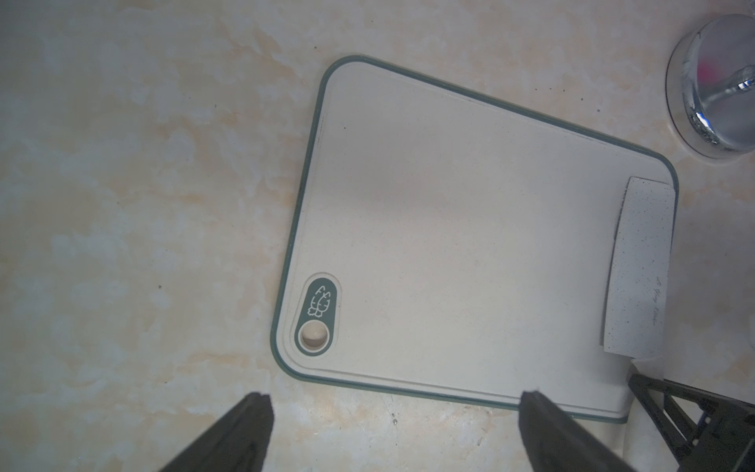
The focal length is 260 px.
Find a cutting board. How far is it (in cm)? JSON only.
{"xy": [449, 245], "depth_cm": 25.9}
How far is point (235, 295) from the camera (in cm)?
23.0
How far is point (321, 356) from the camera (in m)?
0.238
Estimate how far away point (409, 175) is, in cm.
25.4
